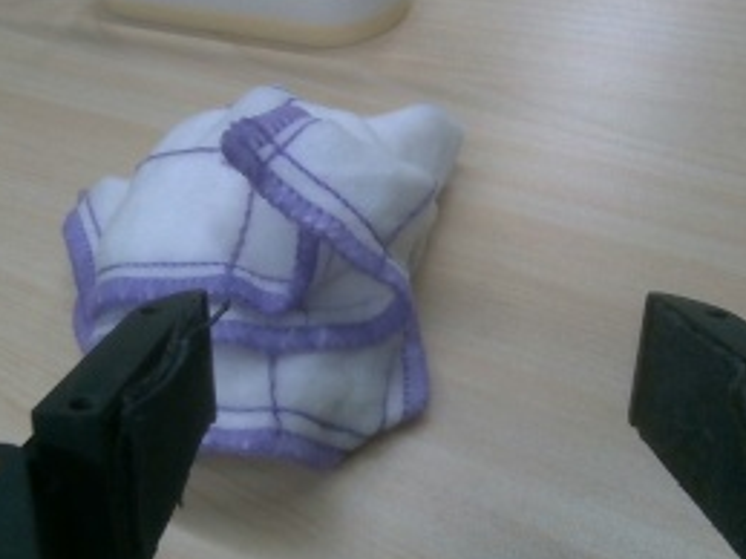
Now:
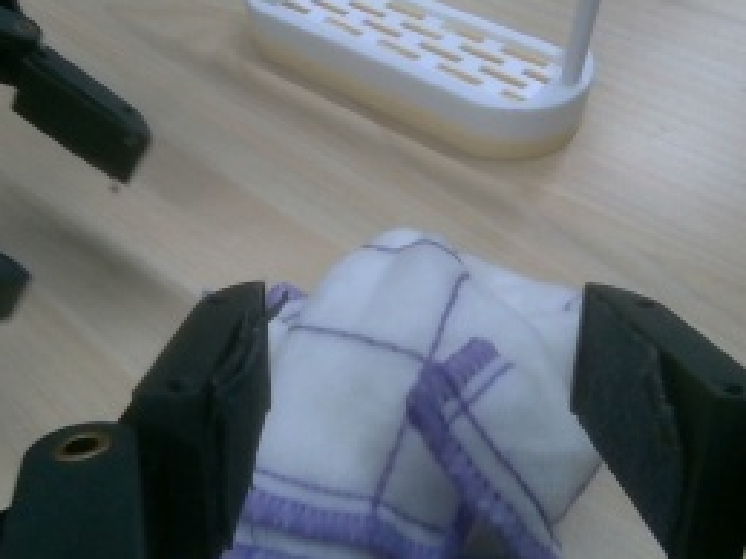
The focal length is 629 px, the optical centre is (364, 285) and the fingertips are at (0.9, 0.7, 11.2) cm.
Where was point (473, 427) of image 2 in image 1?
[291, 164]
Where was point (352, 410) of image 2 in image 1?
[199, 201]
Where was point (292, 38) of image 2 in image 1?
out of view
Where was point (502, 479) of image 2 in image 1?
[322, 197]
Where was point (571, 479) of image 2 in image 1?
[393, 199]
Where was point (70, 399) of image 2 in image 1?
out of view
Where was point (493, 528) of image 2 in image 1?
[321, 237]
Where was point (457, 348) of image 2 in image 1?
[268, 110]
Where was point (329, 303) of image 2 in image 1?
[172, 138]
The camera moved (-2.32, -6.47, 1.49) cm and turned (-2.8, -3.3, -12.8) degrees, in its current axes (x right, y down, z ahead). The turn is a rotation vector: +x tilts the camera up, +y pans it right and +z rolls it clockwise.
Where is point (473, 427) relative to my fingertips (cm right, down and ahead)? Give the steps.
Same point in image 1: (291, 164)
Lens distortion: small
Without the rotation = (291, 164) rotated by (2.8, 3.3, 12.8) degrees = (359, 123)
Disparity in y = 123 - 427 = -304 px
Pixels from centre = 123 - 285 = -162 px
Depth = (focal length · move down - pixels from centre · move ahead) / disparity = (629 · (-6.47) - (-162) · 1.49) / (-304) = (-4069.63 - (-241.38)) / (-304) = -3828.25 / (-304) = 12.6 cm
Right of the camera = (x - centre x) · depth / focal length = (473 - 364) · 12.6 / 629 = 2.2 cm
Down from the camera = (y - centre y) · depth / focal length = (427 - 285) · 12.6 / 629 = 2.8 cm
Offset = (right, down, depth) - fingertips = (2.2, 2.8, 12.6) - (0.9, 0.7, 11.2) = (1.3, 2.1, 1.4) cm
Between the fingers? no
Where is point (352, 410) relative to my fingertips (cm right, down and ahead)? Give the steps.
Same point in image 1: (199, 201)
Lens distortion: small
Without the rotation = (199, 201) rotated by (2.8, 3.3, 12.8) degrees = (262, 140)
Disparity in y = 140 - 410 = -270 px
Pixels from centre = 140 - 285 = -145 px
Depth = (focal length · move down - pixels from centre · move ahead) / disparity = (629 · (-6.47) - (-145) · 1.49) / (-270) = (-4069.63 - (-216.05)) / (-270) = -3853.58 / (-270) = 14.3 cm
Right of the camera = (x - centre x) · depth / focal length = (352 - 364) · 14.3 / 629 = -0.3 cm
Down from the camera = (y - centre y) · depth / focal length = (410 - 285) · 14.3 / 629 = 2.8 cm
Offset = (right, down, depth) - fingertips = (-0.3, 2.8, 14.3) - (0.9, 0.7, 11.2) = (-1.2, 2.1, 3.1) cm
Between the fingers? no
